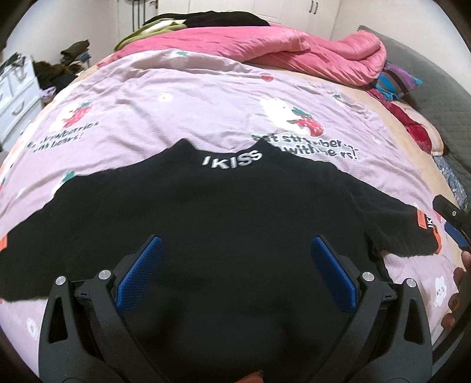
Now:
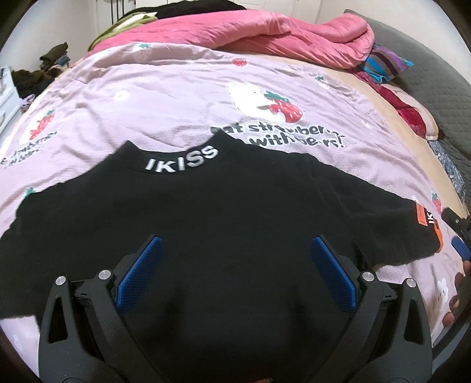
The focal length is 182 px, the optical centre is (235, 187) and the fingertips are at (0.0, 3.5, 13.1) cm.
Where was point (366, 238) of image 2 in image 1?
[374, 230]
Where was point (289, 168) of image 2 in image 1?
[316, 173]
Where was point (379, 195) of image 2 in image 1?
[386, 199]
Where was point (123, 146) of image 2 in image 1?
[178, 142]
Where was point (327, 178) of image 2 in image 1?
[344, 183]
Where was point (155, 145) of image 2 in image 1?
[205, 146]
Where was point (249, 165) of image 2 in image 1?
[287, 168]
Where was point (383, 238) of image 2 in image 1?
[389, 233]
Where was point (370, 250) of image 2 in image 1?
[378, 239]
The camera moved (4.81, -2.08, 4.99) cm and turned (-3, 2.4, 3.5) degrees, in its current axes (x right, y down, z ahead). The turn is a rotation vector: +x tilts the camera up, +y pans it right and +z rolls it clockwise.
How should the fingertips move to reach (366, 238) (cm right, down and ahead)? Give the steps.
Same point in image 1: (374, 230)
Lens distortion: too large to triangulate
Estimated depth: about 17.1 cm
Right of the camera: about 15.9 cm
Down from the camera: about 6.2 cm
Offset = (right, down, depth) - fingertips = (15.9, 6.2, 17.1) - (0.0, 3.5, 13.1) = (15.9, 2.7, 4.0) cm
Would the fingertips close on that exact spot? no
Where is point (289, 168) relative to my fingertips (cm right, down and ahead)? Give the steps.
Same point in image 1: (316, 173)
Lens distortion: too large to triangulate
Estimated depth: about 22.4 cm
Right of the camera: about 6.9 cm
Down from the camera: about -2.4 cm
Offset = (right, down, depth) - fingertips = (6.9, -2.4, 22.4) - (0.0, 3.5, 13.1) = (6.9, -5.9, 9.3) cm
Would the fingertips close on that exact spot? no
